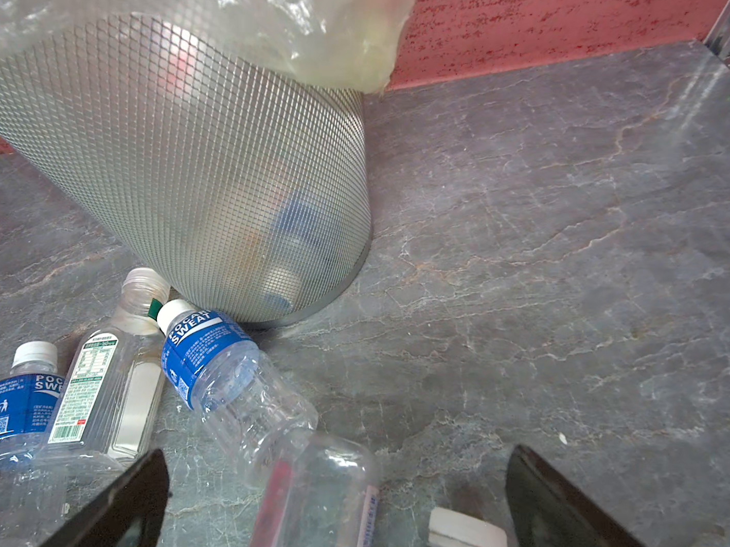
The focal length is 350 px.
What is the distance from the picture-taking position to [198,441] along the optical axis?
0.882 ft

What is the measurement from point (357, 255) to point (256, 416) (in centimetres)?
16.2

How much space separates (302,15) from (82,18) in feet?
0.230

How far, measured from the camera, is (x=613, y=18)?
18.51 inches

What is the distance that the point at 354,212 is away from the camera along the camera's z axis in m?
0.289

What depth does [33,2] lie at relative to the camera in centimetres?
9.0

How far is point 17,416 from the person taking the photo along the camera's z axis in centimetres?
23.4

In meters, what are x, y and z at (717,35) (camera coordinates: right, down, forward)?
(0.444, -0.284, 0.483)

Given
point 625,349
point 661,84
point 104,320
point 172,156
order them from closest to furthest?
1. point 172,156
2. point 625,349
3. point 104,320
4. point 661,84

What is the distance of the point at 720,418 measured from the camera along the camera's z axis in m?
0.245

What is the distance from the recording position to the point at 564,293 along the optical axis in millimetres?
304

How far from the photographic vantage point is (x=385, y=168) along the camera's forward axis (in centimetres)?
41.7

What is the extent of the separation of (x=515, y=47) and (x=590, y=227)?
29.6 centimetres

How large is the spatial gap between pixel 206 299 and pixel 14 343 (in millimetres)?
266

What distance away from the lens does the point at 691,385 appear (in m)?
0.257

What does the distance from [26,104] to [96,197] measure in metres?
0.058

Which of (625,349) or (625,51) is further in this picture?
(625,51)

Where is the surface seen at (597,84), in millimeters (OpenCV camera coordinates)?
(277, -215, 446)

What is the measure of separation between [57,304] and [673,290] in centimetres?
59.7

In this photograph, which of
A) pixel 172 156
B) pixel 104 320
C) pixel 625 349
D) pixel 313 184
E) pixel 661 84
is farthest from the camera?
pixel 661 84

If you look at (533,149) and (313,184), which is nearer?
(313,184)

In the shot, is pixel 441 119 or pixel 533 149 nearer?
pixel 533 149

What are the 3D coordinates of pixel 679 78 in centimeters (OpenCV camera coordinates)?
(35.4, -20.9, 42.9)
